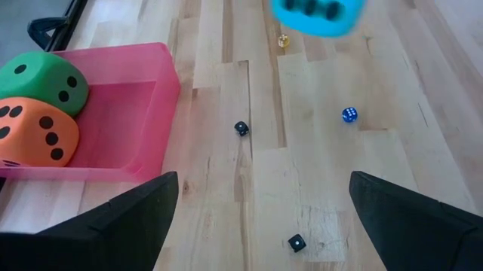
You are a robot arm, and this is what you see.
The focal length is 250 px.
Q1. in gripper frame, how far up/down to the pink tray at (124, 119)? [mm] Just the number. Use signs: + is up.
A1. -43

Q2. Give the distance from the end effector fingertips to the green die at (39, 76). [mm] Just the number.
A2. 370

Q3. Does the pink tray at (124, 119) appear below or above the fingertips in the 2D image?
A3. above

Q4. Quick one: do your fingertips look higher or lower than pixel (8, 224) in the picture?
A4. higher

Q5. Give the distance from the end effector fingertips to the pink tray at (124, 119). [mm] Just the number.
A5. 321

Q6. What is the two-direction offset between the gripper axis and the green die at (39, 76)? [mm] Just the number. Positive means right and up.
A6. (-284, 23)

